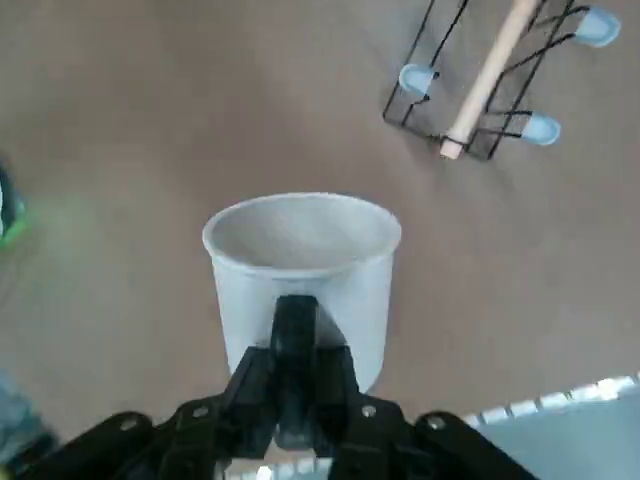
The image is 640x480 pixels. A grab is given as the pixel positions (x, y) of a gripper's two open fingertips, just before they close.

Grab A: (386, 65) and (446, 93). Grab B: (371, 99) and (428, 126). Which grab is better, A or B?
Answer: A

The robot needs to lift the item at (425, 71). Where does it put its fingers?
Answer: [[404, 106], [426, 56]]

